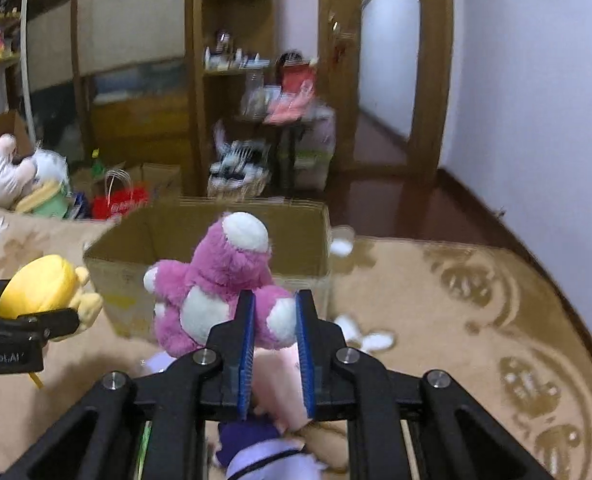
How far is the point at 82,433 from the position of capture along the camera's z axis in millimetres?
46

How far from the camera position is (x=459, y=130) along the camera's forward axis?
1718mm

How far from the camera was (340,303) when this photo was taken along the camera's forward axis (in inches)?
14.55

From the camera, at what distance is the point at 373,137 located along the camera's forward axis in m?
1.934

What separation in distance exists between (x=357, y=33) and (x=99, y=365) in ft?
6.542

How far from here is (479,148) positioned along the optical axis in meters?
1.507

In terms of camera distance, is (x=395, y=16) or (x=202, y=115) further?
(x=395, y=16)

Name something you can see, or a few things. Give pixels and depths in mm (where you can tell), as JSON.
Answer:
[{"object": "pink plush bear", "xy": [222, 283]}, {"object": "pale pink plush", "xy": [276, 380], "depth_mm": 213}]

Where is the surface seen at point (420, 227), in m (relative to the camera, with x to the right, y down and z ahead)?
(0.657, -0.059, 1.475)

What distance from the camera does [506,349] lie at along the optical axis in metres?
0.283

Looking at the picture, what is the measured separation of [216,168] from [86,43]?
3.291ft

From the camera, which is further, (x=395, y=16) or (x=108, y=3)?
(x=395, y=16)

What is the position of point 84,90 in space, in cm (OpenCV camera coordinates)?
(-111.8, -79.1, 114.5)

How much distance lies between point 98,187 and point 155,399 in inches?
48.98

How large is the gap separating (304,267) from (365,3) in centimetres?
190.9

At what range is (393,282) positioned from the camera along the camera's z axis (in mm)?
396

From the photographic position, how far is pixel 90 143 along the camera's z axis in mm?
1311
